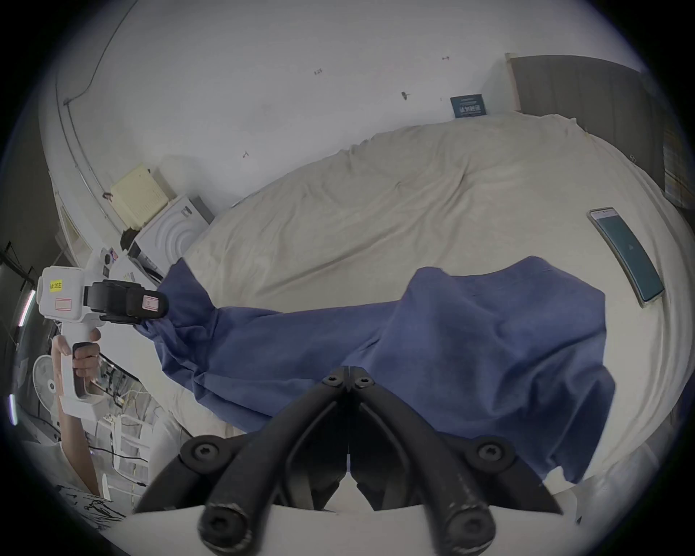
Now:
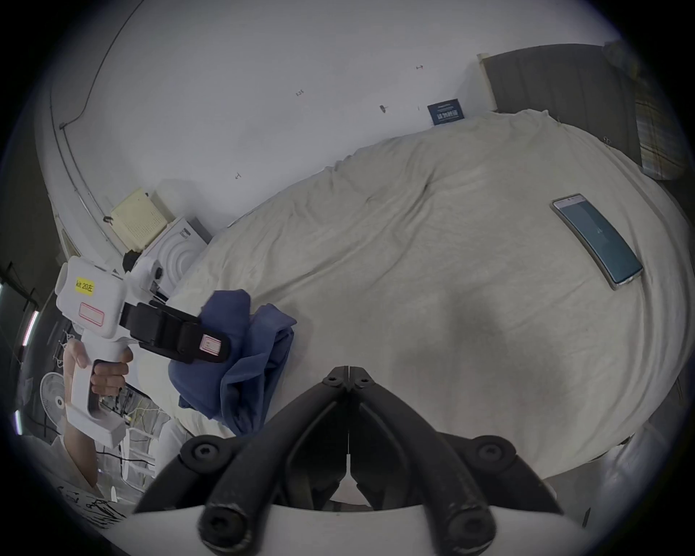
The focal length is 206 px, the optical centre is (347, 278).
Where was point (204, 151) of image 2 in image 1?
[211, 127]
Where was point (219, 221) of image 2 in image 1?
[223, 200]
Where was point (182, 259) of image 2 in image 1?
[182, 238]
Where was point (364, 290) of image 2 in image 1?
[404, 286]
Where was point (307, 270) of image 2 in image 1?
[329, 257]
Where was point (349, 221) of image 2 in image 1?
[377, 206]
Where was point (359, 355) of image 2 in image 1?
hidden
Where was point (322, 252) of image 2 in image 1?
[346, 237]
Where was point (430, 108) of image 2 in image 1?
[453, 100]
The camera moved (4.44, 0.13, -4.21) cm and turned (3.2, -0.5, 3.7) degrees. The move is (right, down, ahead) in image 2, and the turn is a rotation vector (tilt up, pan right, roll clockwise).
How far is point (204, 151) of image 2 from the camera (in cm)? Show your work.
Same point in image 1: (211, 127)
Lens distortion: too large to triangulate
Estimated depth ≈ 99.4 cm
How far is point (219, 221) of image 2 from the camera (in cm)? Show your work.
Same point in image 1: (223, 200)
Lens distortion: too large to triangulate
Estimated depth ≈ 140.9 cm
